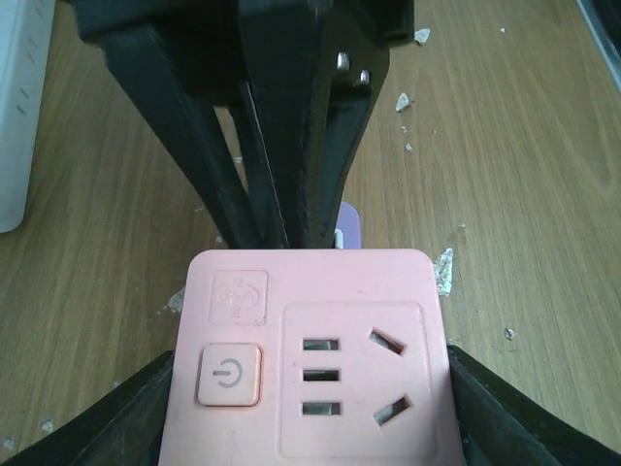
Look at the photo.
How far from the camera would you say the pink socket seen at (310, 354) is in centimetres?
8.1
If you measured from the camera, would the surface at (335, 312) or the surface at (15, 91) be closer?
surface at (335, 312)
Straight-line distance, the pink socket seen at (310, 354) to the purple plug seen at (346, 225) in centimetres?
8.7
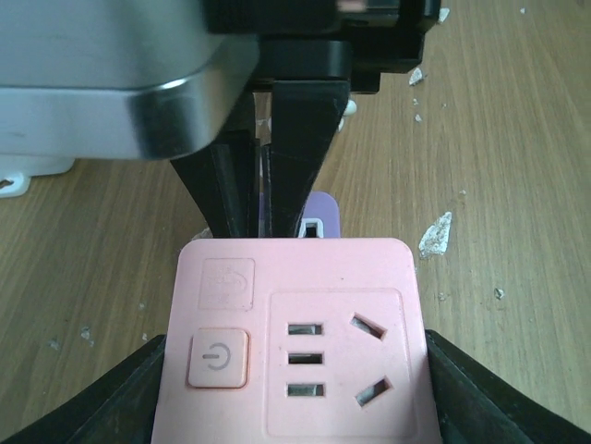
How far from the camera would you say the plug seen at (328, 208) is in centimetres?
16.4
If you measured from the camera, would the pink socket seen at (295, 370) or the surface at (454, 288) be closer?
pink socket seen at (295, 370)
Straight-line distance, the plug seen at (328, 208) to the surface at (373, 163) in centimetres?
6.1
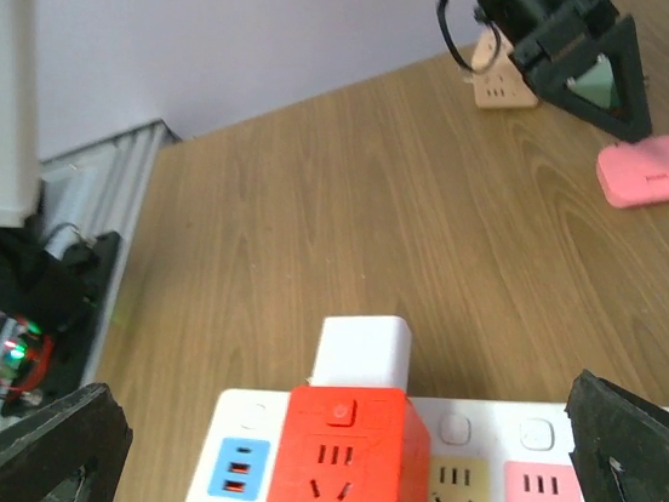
How far from the camera would you say the red cube plug seen at (346, 468) is in centimetres?
20.4
If you measured from the camera, would the surface at (451, 342) or the white power strip seen at (495, 438) be closer?
white power strip seen at (495, 438)
Straight-line distance, the red cube plug seen at (346, 468) to the white power strip seen at (495, 438) in centimetres?
9.2
